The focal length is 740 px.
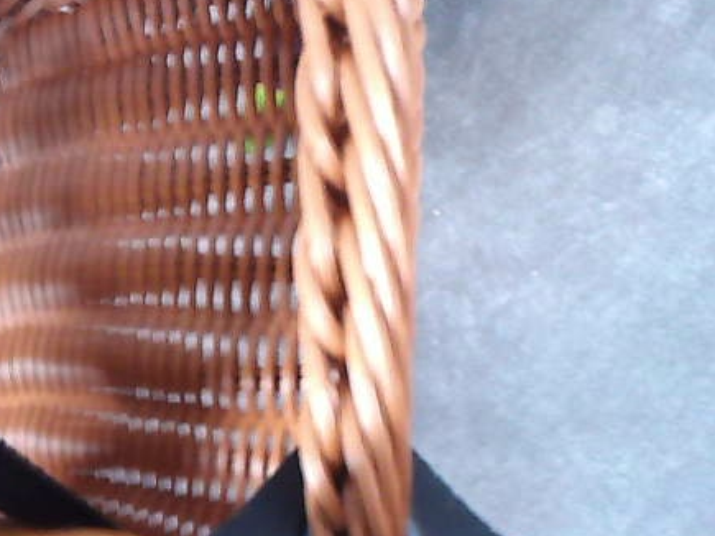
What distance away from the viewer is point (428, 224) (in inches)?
10.80

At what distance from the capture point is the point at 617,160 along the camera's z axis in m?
0.248

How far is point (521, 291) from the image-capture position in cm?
25.7

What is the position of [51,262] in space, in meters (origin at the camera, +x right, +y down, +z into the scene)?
(-0.095, -0.002, 0.231)

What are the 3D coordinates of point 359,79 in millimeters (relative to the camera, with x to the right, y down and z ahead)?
(0, -23, 93)

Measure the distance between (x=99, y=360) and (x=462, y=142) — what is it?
146mm

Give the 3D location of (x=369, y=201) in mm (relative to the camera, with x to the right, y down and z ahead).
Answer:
(1, -8, 91)

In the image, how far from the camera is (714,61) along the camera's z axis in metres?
0.239

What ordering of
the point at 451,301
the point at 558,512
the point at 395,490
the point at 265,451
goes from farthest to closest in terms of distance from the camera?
the point at 451,301
the point at 558,512
the point at 265,451
the point at 395,490

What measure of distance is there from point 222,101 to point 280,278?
0.182ft

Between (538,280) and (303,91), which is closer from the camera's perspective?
(303,91)

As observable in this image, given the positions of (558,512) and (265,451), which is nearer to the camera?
(265,451)

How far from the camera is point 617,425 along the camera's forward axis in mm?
238

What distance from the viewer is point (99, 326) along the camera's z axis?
0.715 feet

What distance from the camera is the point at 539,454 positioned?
248 mm

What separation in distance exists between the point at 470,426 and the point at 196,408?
106 mm

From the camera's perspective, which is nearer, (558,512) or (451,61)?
(558,512)

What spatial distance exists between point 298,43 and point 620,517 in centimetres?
17.5

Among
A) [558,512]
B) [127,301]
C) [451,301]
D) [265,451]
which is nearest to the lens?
[265,451]

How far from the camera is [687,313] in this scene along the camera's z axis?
0.767 ft

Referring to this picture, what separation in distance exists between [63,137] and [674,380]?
8.18 inches

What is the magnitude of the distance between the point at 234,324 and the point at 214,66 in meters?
0.074

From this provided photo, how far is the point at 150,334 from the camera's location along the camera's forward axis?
208 mm
